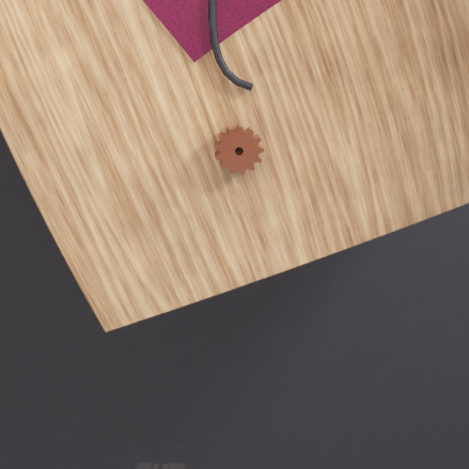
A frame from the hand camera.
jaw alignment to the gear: Right by 5 centimeters, up by 4 centimeters
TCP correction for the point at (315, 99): Right by 12 centimeters, up by 9 centimeters
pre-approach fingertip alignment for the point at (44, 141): Left by 13 centimeters, up by 6 centimeters
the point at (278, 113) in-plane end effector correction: Right by 9 centimeters, up by 8 centimeters
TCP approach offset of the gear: 30 centimeters
